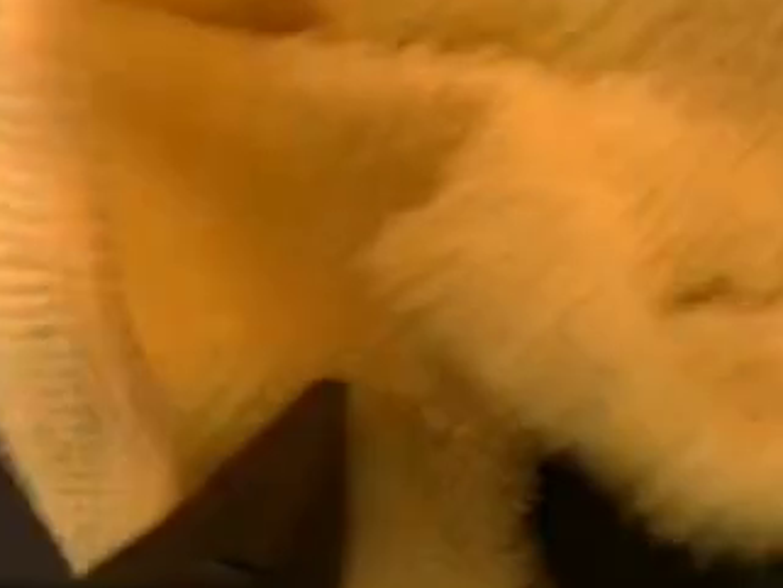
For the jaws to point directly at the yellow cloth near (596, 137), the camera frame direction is up.
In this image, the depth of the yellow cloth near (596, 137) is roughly 4 inches.
